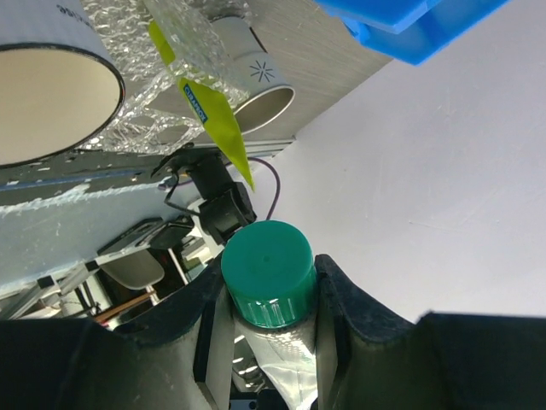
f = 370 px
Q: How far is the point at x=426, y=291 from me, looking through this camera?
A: 80 centimetres
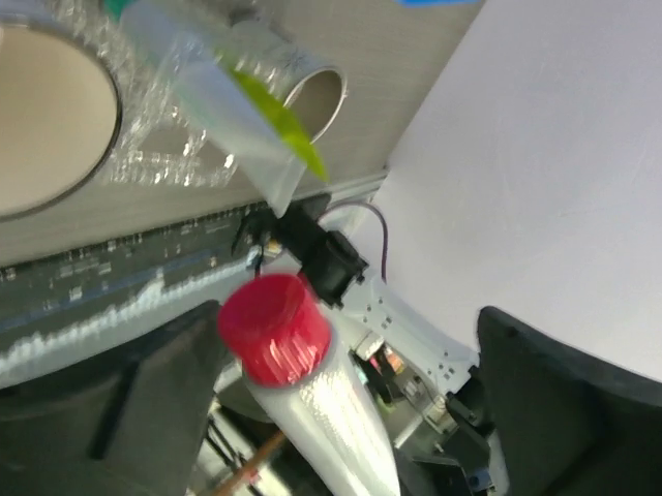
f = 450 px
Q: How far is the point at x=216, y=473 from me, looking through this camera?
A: 324 centimetres
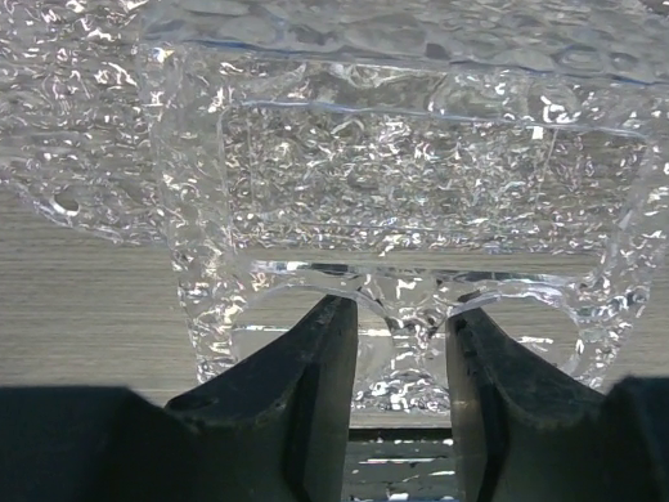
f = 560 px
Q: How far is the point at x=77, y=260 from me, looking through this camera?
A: 23 centimetres
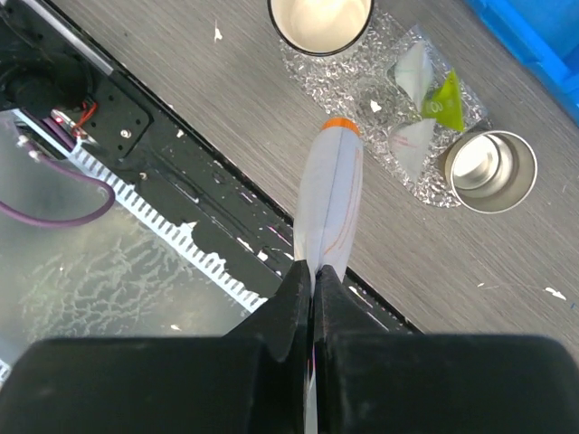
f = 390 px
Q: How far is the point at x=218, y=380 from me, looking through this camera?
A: 3 centimetres
